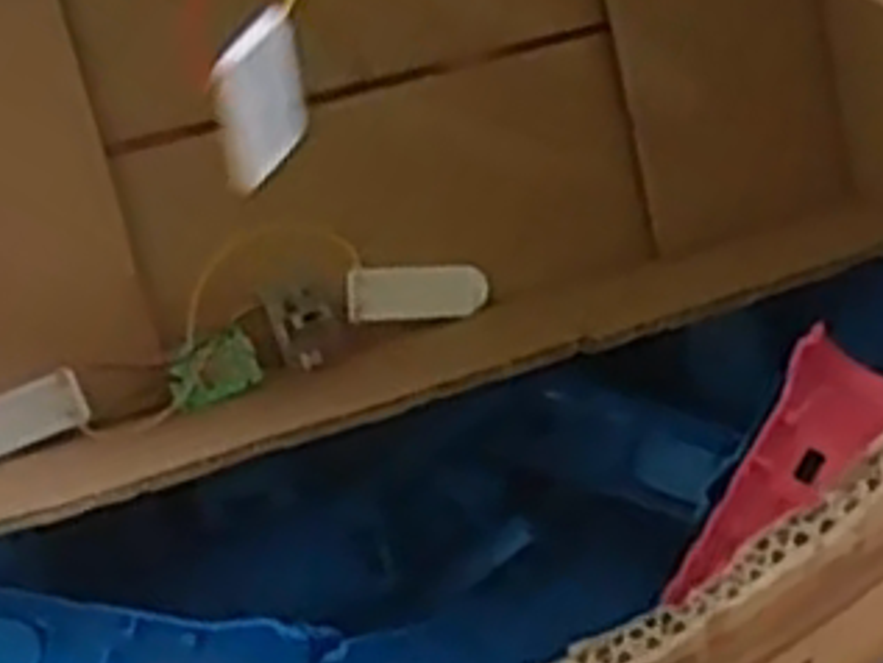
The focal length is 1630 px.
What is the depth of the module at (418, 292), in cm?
66.1
